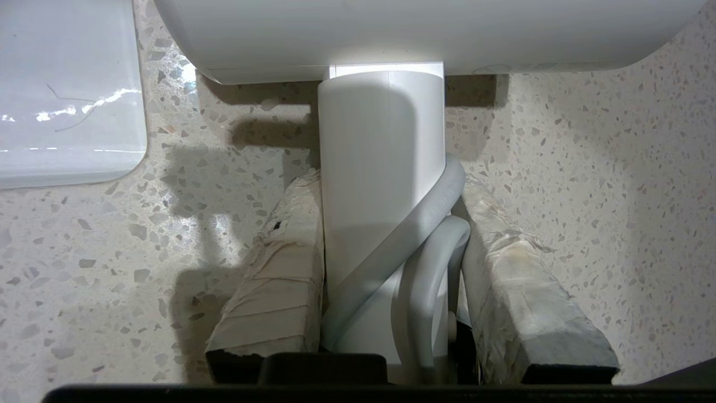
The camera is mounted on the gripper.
1. Is the spot at pixel [116, 243] or is the spot at pixel [656, 171] the farther one from the camera?
A: the spot at pixel [656, 171]
B: the spot at pixel [116, 243]
A
2. How far into the scene is the spot at pixel [37, 214], counting from the camera?
A: 3.6 centimeters
B: 10.9 centimeters
C: 6.3 centimeters
D: 2.1 centimeters
B
3. How far away does the spot at pixel [97, 248] sit from the point where this was shot?
A: 6.5 centimeters
B: 3.8 centimeters
C: 19.7 centimeters
D: 11.3 centimeters
D
4. What's the spatial distance between the spot at pixel [37, 214] and the spot at pixel [656, 171]?
A: 95.6 centimeters
B: 28.0 centimeters
C: 15.2 centimeters
D: 51.8 centimeters
B
